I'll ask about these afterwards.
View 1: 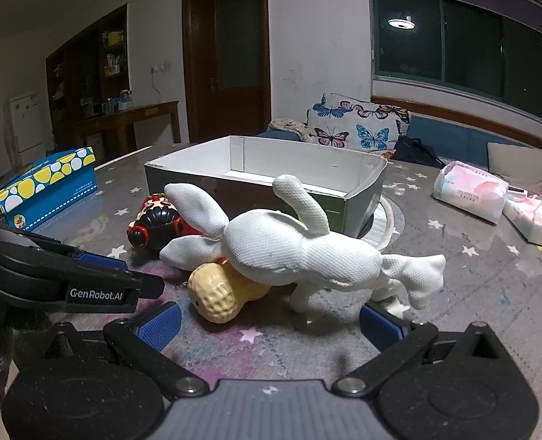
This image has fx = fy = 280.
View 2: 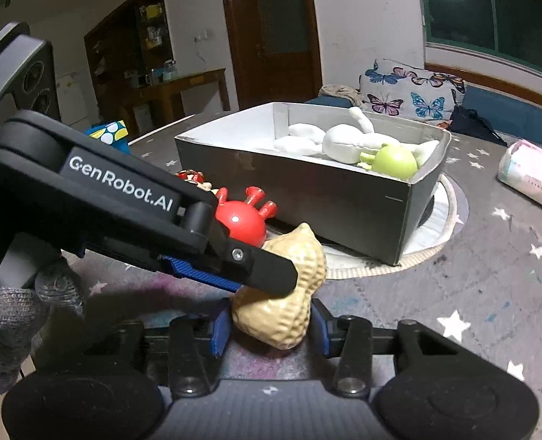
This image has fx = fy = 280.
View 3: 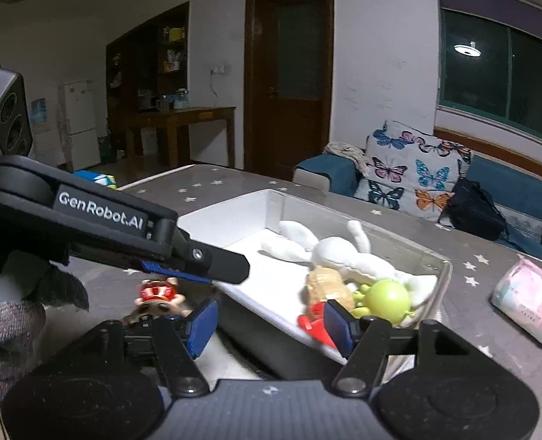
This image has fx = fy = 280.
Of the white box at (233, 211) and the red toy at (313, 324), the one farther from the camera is the white box.
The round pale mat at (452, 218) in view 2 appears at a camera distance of 241 mm.
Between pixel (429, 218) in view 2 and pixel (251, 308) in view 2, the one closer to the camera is pixel (251, 308) in view 2.
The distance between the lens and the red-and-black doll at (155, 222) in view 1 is 252 mm.
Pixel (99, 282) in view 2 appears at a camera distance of 222 mm.
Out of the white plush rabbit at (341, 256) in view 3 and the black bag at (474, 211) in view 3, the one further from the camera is the black bag.
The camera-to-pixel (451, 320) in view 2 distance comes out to 148 mm.
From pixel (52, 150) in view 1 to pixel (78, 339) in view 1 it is 4762 mm.
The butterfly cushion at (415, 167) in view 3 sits 1410 mm from the camera.
